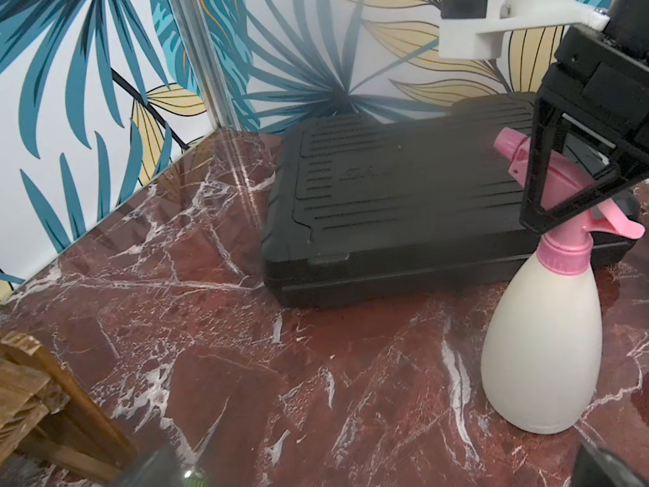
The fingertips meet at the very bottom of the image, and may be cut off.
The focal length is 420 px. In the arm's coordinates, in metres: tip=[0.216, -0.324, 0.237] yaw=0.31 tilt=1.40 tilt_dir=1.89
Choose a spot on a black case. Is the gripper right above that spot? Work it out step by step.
Black case: pixel (394, 201)
Going straight down, the gripper lands: below the picture
Gap right in the picture ≈ 0.009 m
Gap up in the picture ≈ 0.316 m
Picture right, in the arm's axes = (cos(yaw), sin(yaw)) = (cos(0.31), sin(0.31)) = (0.952, 0.305)
Picture up, in the arm's axes = (-sin(yaw), cos(yaw)) = (-0.305, 0.952)
Move = gap right · picture right + gap up · picture up = 0.009 · (0.952, 0.305) + 0.316 · (-0.305, 0.952) = (-0.088, 0.304) m
Goal = tip + move = (0.216, -0.324) + (-0.088, 0.304) = (0.128, -0.020) m
Length of the move = √((-0.088)² + 0.304²) = 0.316 m
Lined up (within 0.02 m)? 0.316 ≥ 0.02, so no
